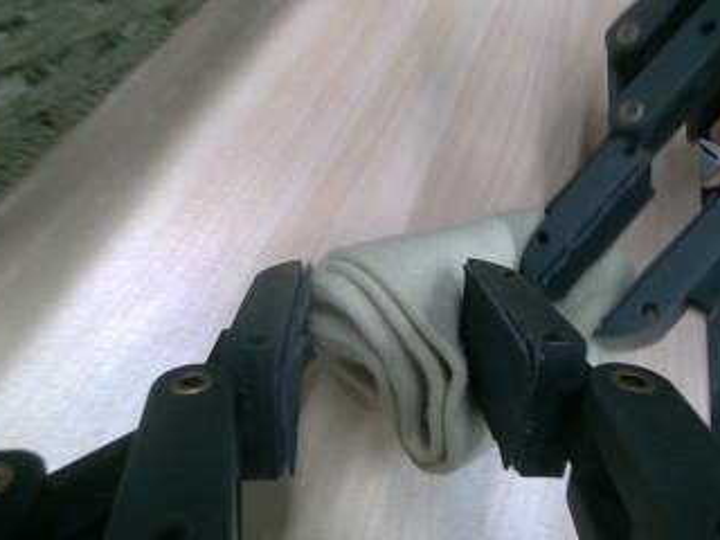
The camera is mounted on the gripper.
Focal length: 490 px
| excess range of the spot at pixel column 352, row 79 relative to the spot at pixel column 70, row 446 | 76 millimetres |
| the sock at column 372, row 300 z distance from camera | 89 millimetres |
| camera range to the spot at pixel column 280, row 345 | 71 millimetres |
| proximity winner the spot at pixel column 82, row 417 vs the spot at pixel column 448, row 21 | the spot at pixel column 82, row 417 |
